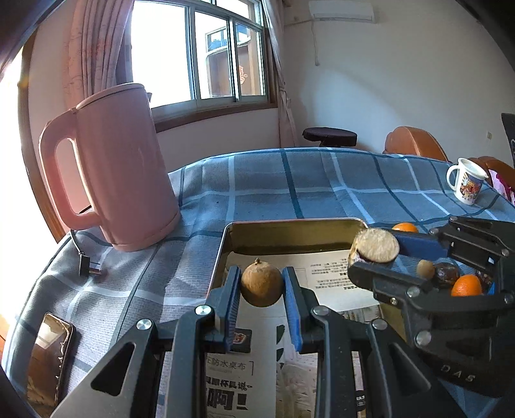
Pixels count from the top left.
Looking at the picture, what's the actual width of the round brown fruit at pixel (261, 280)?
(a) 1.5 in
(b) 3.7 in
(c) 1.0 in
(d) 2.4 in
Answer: (c)
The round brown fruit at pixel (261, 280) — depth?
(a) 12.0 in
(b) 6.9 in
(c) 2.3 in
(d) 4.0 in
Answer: (d)
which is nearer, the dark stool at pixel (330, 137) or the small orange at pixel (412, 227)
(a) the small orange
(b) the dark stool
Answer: (a)
